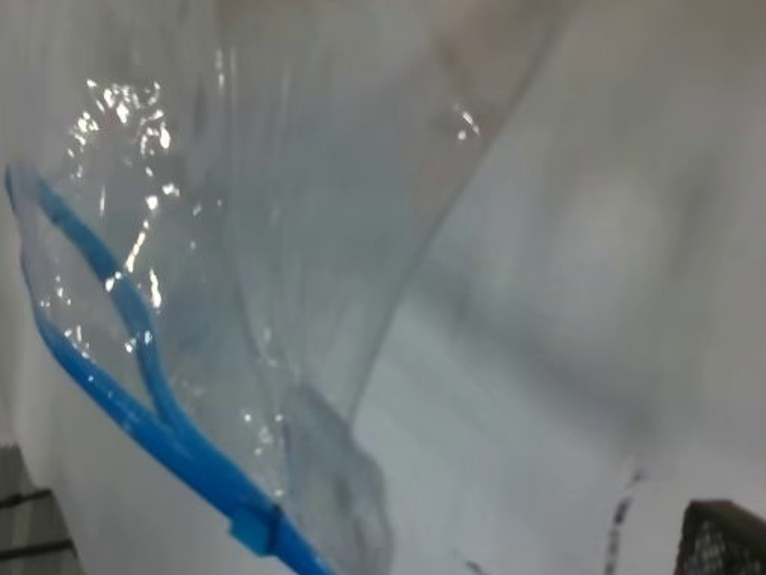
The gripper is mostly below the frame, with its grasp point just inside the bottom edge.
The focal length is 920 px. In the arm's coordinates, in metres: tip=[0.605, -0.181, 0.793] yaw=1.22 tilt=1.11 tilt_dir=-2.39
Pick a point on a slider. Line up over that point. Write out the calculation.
Slider: at (254, 531)
Where the gripper would land: (642, 519)
Offset right in the picture: about -0.055 m
Offset up in the picture: about -0.007 m
Picture right, in the arm's axes = (cos(yaw), sin(yaw)) = (cos(1.22), sin(1.22)) = (0.344, 0.939)
Picture up, in the arm's axes = (-sin(yaw), cos(yaw)) = (-0.939, 0.344)
Move = offset right * picture right + offset up * picture up = -0.055 * (0.344, 0.939) + (-0.007) * (-0.939, 0.344) = (-0.012, -0.054) m
New position = tip + move = (0.605, -0.181) + (-0.012, -0.054) = (0.593, -0.235) m
Length of the move = sqrt((-0.012)^2 + (-0.054)^2) = 0.055 m
Already lined up (within 0.02 m)? 0.055 >= 0.02, so no
